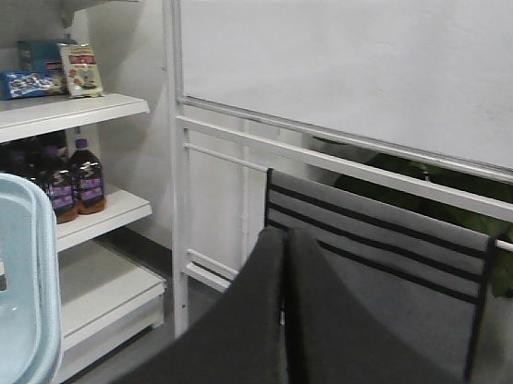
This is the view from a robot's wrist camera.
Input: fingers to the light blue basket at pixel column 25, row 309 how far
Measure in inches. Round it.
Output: 13
